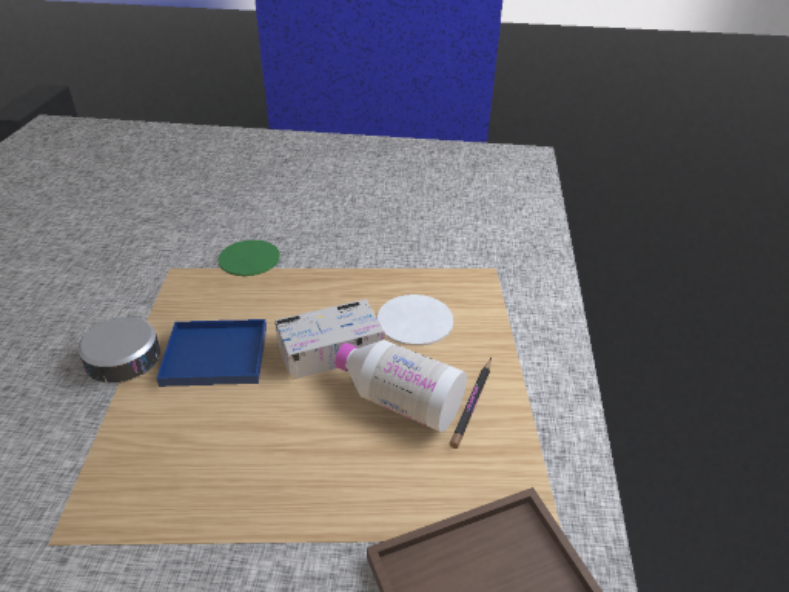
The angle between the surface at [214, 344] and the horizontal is 0 deg.
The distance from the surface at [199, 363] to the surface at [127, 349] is 8.1 cm.
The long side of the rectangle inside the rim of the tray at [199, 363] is 10.8 cm.
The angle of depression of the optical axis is 38 deg.
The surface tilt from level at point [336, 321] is 0 deg.
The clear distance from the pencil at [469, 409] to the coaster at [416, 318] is 6.6 cm.
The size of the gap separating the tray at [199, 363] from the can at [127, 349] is 0.8 cm.
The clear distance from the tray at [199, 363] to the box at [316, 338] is 1.7 cm.
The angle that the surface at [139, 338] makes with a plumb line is 89 deg.
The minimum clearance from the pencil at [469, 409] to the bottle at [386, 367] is 0.6 cm.
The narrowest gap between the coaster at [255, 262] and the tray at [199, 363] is 11.0 cm.
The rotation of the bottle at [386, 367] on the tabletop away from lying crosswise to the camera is 30 deg.
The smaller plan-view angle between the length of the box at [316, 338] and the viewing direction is 68 deg.
